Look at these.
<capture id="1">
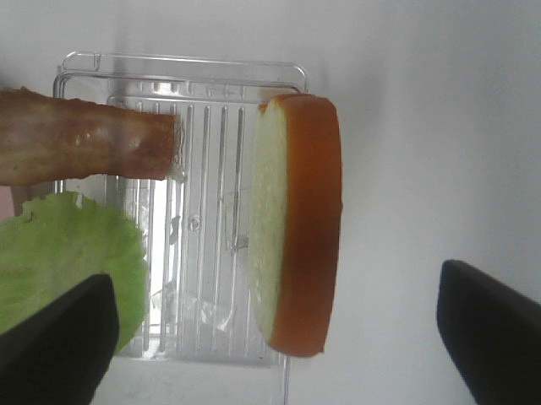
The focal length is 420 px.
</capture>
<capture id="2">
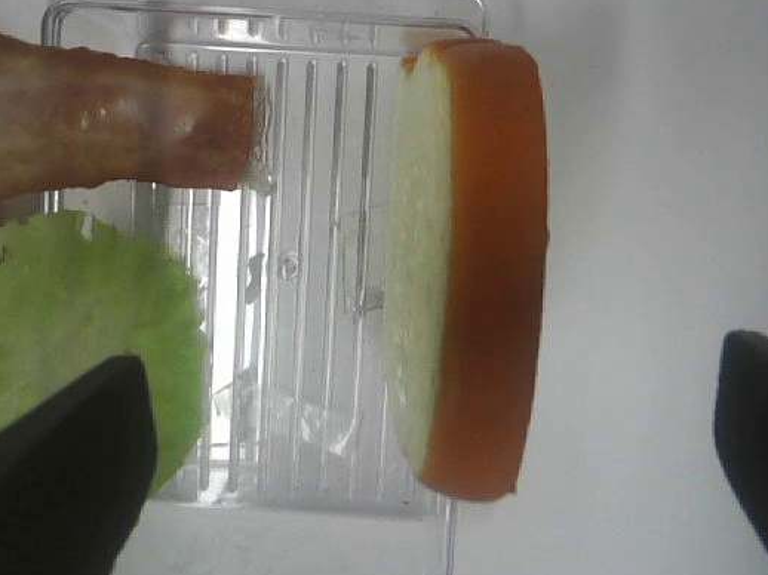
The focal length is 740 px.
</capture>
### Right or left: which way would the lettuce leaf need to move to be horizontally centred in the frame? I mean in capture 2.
Right.

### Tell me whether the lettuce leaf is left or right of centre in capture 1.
Left.

